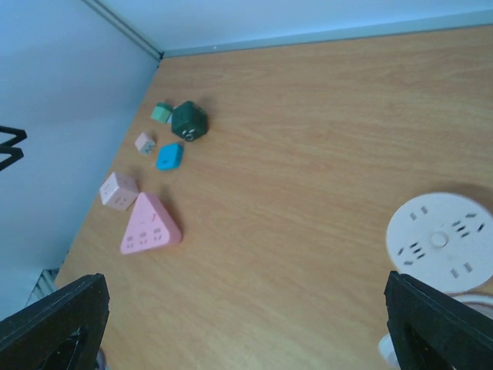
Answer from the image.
Question: How far forward along the tool axis does the white round socket at pixel [441, 231] sit relative to the gripper's fingertips?
Answer: 18.3 centimetres

Question: My fingers vs the white round socket at pixel [441, 231]: how far apart, left to right?
Answer: right 19.7 centimetres

